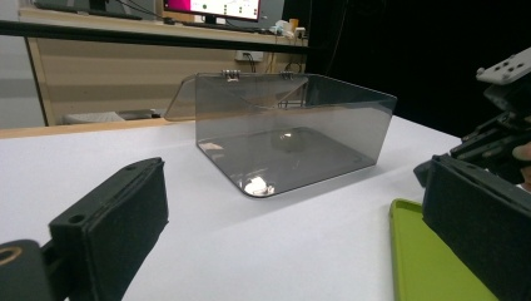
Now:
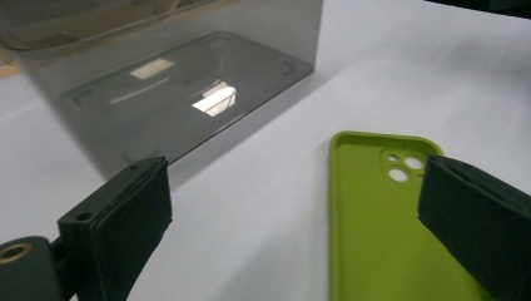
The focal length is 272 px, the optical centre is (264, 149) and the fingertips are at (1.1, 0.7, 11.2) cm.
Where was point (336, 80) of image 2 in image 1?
[391, 173]
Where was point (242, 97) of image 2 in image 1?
[324, 168]
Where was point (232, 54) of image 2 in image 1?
[316, 142]
